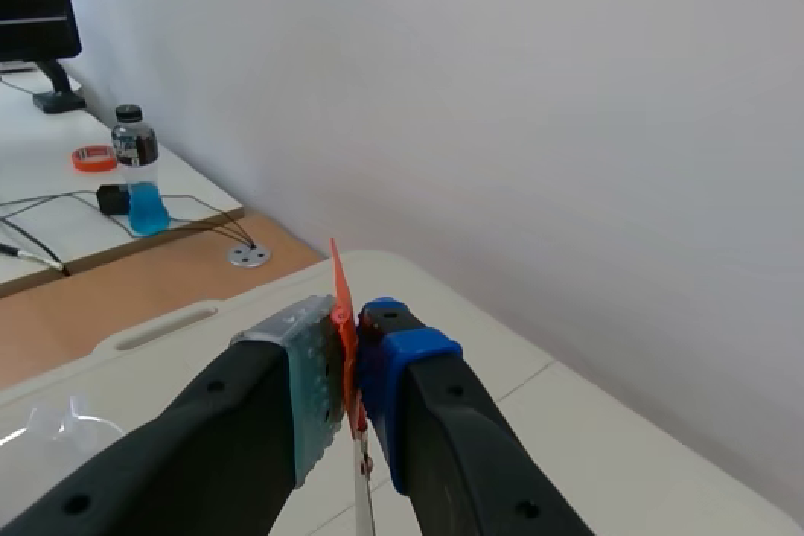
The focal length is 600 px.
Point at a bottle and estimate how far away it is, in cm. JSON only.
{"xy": [133, 136], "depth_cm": 95.7}
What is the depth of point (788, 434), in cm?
59.1
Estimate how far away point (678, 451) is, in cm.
51.7
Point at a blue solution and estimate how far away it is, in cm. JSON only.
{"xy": [146, 215], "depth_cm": 105.7}
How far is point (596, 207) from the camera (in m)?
0.651
